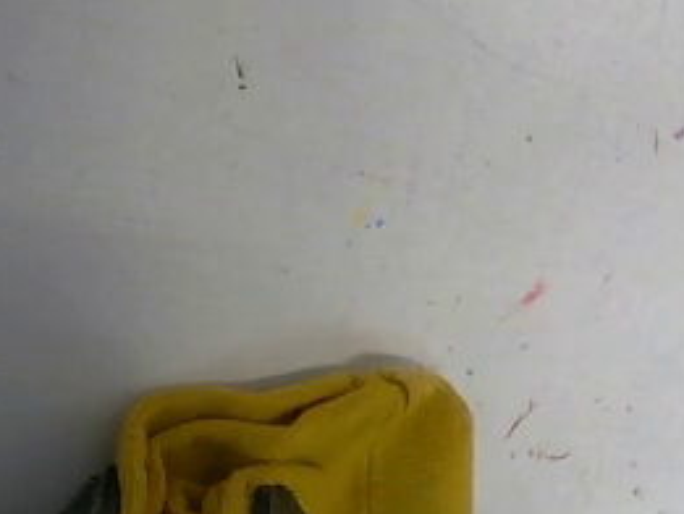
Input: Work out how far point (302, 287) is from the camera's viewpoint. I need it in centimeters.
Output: Point (302, 287) sits about 15.7 cm away.
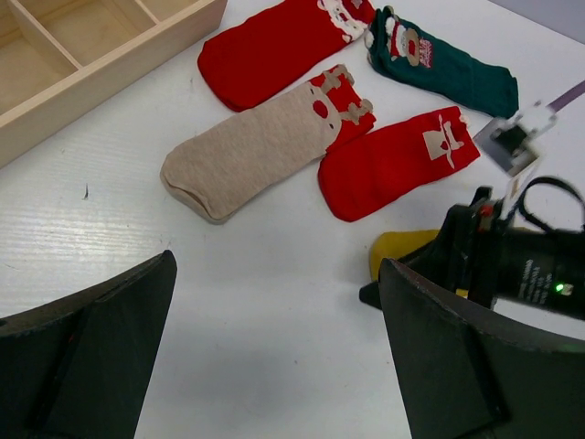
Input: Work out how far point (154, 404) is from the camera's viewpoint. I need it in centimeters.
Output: Point (154, 404) sits about 29.2 cm away.
